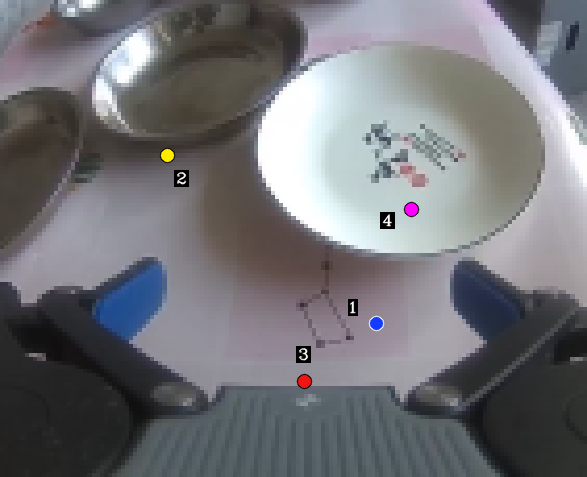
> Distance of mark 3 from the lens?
23.0 cm
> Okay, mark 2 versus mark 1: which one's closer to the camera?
mark 1
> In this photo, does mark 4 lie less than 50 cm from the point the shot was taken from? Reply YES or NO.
YES
